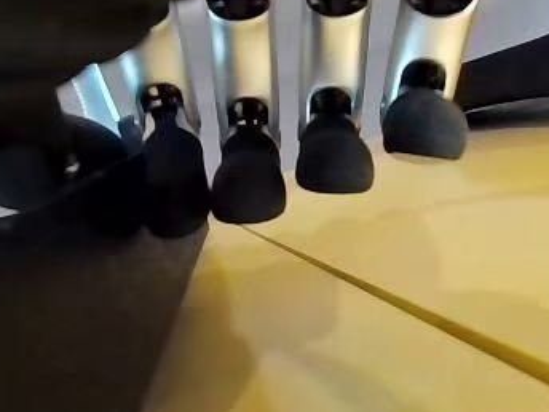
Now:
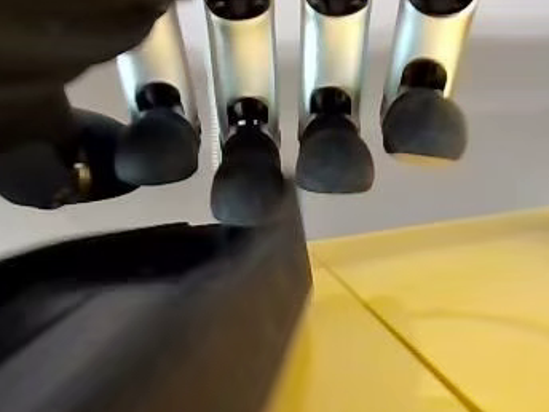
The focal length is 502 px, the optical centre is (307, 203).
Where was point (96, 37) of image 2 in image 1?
on the gripper
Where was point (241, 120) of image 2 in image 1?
on the gripper
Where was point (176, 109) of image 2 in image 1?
on the gripper
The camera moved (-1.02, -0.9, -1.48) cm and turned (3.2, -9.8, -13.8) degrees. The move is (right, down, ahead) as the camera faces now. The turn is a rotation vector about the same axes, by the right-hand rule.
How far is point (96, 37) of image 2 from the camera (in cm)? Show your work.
Match in image 1: it moves with the camera, so can't triangulate
Depth by eye ~ 7.5 cm
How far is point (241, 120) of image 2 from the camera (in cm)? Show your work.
Match in image 1: it moves with the camera, so can't triangulate
Depth by eye ~ 13.9 cm
